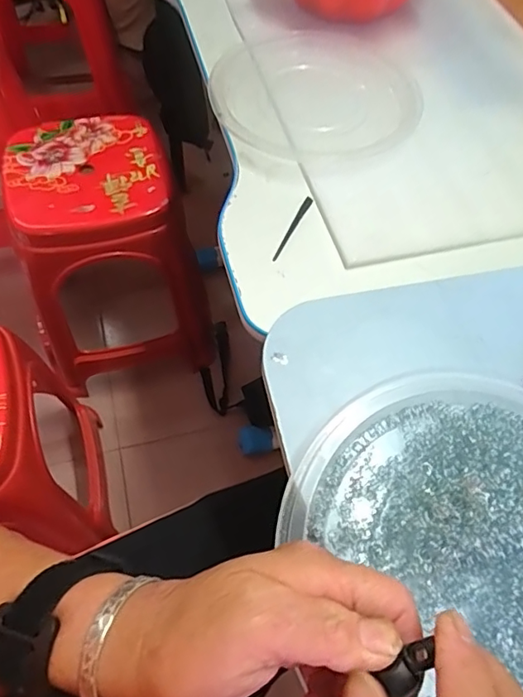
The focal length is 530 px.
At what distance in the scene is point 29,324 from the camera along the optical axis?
54.18 inches

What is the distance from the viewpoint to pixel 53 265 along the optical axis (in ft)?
2.740

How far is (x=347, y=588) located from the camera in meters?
0.204

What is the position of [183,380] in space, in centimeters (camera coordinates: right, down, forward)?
(-16.9, 6.9, 114.3)

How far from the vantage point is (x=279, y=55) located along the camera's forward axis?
0.627m

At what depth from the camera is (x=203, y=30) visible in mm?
690

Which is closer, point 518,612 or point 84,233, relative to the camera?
point 518,612

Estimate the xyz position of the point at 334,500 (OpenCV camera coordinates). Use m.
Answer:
(0.043, 0.090, 0.312)

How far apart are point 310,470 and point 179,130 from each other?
3.912 feet

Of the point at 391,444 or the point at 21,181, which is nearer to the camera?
the point at 391,444

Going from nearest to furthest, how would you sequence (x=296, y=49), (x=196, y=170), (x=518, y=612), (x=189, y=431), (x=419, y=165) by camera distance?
(x=518, y=612) → (x=419, y=165) → (x=296, y=49) → (x=189, y=431) → (x=196, y=170)

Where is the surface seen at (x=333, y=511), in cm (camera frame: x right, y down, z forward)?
(4.2, 9.5, 30.8)

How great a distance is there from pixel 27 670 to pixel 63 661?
18 mm

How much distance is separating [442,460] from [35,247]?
705 mm

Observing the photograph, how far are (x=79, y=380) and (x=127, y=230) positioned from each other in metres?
0.365

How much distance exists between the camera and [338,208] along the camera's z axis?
527 mm

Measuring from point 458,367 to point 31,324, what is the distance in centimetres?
126.0

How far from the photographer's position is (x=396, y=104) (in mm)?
587

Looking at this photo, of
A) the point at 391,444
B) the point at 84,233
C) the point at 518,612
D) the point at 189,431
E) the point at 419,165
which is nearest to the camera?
the point at 518,612

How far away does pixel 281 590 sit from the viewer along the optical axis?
0.195 meters

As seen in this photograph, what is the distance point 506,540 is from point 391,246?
295mm

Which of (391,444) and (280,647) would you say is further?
(391,444)

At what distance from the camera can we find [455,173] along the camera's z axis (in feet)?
1.812
